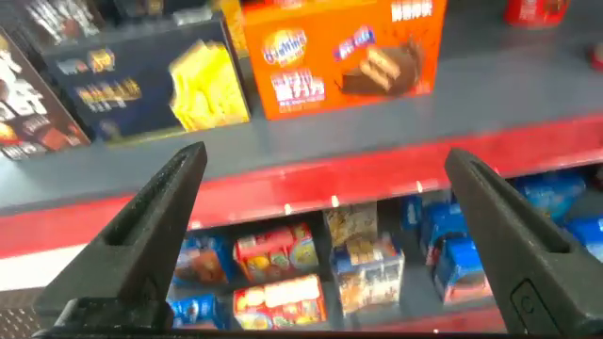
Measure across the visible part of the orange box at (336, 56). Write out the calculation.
Actual span ≈ 17.5 cm
Opposite edges: (251, 62), (439, 50)
Span in pixels = √((439 − 251)² + (62 − 50)²) = 188 px
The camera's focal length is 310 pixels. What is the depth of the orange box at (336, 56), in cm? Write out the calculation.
Depth = focal length × actual span / span in pixels = 310 × 17.5 / 188 = 28.9 cm
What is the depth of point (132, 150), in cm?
32.2
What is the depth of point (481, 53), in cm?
36.5
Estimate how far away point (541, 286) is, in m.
0.07
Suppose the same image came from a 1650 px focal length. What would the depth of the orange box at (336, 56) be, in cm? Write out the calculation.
Depth = focal length × actual span / span in pixels = 1650 × 17.5 / 188 = 153.6 cm
